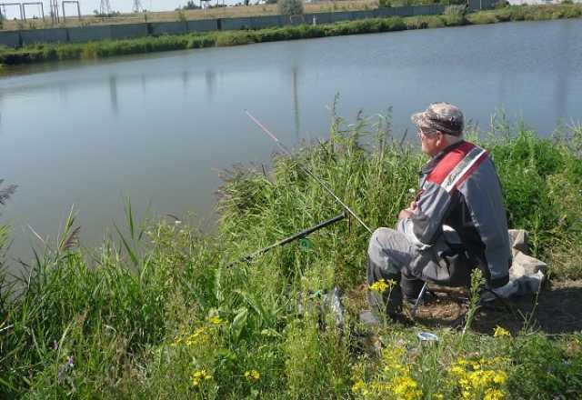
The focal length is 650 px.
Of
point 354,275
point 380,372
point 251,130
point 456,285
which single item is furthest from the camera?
point 251,130

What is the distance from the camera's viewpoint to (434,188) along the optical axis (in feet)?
9.02

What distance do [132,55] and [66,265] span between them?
22180 millimetres

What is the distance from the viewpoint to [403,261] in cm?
297

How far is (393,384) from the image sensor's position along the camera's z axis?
1.97 metres

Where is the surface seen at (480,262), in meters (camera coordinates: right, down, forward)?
(0.82, 0.27, 2.83)

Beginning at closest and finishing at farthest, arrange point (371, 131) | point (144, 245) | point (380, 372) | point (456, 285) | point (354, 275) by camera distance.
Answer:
1. point (380, 372)
2. point (456, 285)
3. point (354, 275)
4. point (144, 245)
5. point (371, 131)

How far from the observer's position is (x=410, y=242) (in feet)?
9.71

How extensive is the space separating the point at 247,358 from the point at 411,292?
89 centimetres

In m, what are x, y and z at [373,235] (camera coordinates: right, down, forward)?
(0.38, 0.17, 3.05)

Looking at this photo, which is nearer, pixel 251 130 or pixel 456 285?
pixel 456 285

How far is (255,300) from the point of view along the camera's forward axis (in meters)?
3.03

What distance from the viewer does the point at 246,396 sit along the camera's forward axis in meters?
2.41

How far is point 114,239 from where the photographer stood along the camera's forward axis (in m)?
5.41

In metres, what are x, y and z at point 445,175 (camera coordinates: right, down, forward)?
(0.65, -0.11, 2.77)

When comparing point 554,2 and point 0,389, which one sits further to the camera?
point 554,2

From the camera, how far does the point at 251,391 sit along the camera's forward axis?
7.89 feet

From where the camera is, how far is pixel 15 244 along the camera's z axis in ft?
18.2

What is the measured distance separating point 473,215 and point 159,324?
1.51 m

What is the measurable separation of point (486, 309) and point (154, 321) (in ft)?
5.26

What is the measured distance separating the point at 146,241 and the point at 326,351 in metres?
2.79

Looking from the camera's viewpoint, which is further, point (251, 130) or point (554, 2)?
point (554, 2)

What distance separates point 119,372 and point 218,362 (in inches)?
18.4
